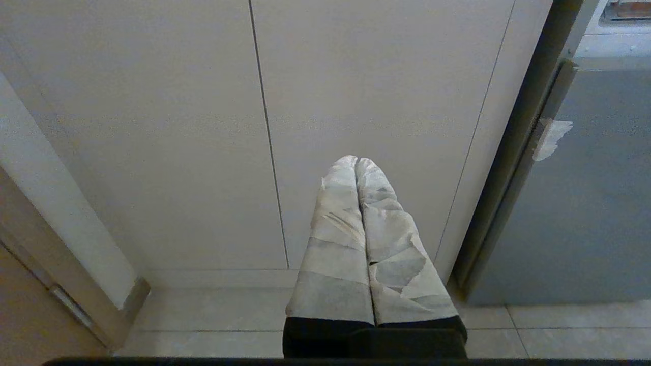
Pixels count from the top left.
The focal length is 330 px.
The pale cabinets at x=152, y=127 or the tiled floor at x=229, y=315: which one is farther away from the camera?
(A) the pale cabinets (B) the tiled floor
(B) the tiled floor
